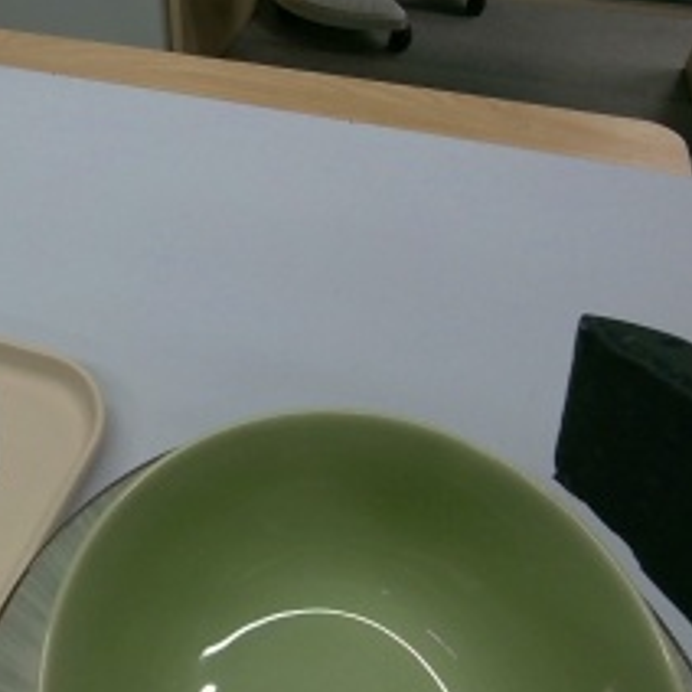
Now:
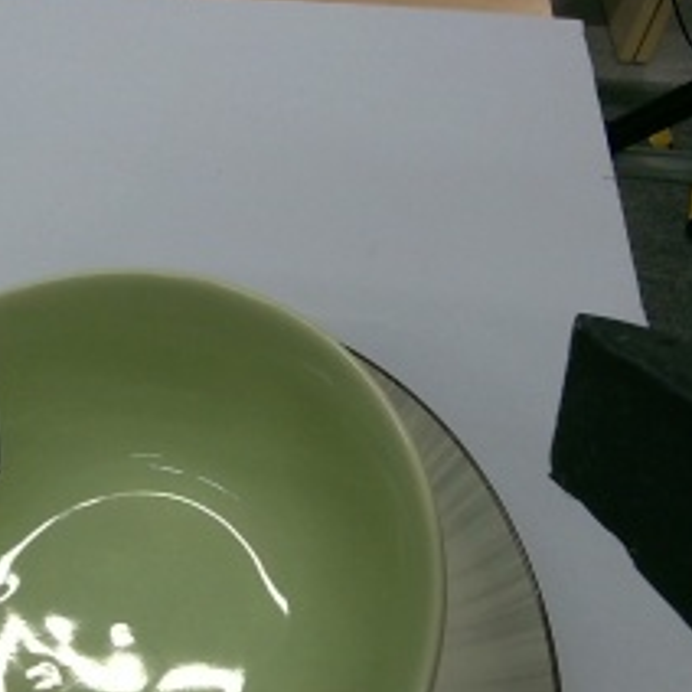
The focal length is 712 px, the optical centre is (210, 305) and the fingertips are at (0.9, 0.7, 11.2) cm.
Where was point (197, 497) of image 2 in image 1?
[371, 615]
